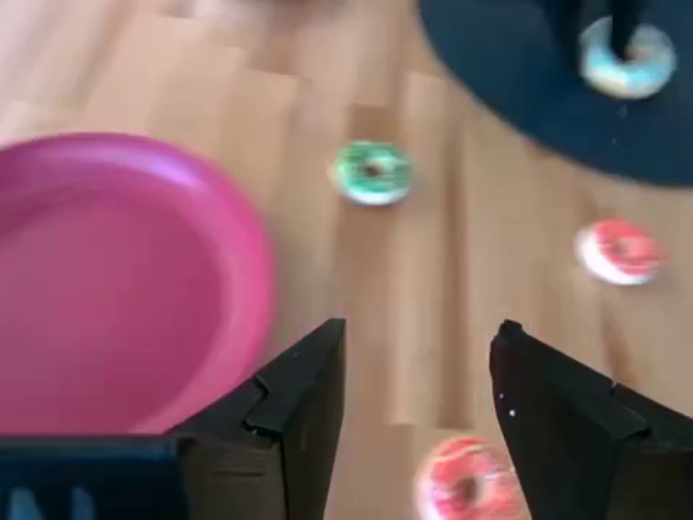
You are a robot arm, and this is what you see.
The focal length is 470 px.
[INFO] the tiny green donut @ (373, 171) width across: 5.1cm.
[INFO] depth at the pink plate: 26.2cm.
